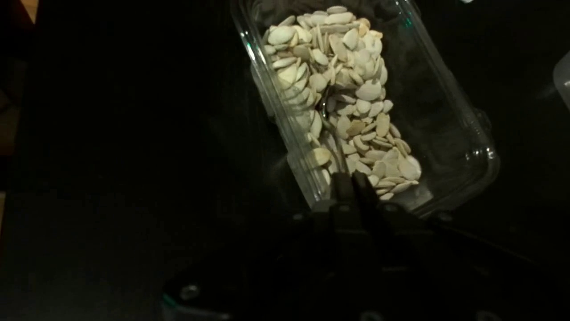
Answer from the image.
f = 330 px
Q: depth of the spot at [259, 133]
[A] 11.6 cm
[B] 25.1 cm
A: B
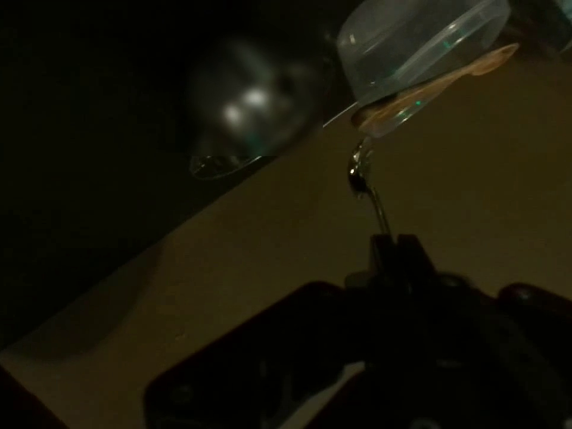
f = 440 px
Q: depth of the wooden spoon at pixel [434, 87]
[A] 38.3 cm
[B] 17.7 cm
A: A
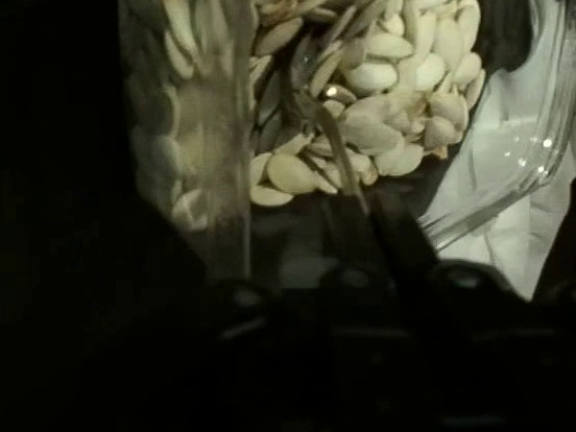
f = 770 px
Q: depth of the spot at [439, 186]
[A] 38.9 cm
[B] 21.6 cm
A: A
